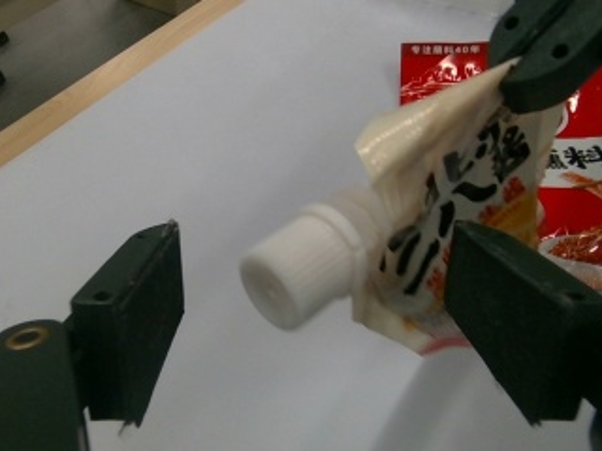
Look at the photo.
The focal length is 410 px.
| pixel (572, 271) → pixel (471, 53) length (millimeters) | 202 |
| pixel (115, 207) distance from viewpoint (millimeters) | 308 |
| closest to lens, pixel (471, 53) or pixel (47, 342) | pixel (47, 342) |
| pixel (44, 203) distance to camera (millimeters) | 317 |
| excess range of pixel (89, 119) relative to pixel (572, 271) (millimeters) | 131 |
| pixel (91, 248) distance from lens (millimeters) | 287 |
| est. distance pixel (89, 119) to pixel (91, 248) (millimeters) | 156 |
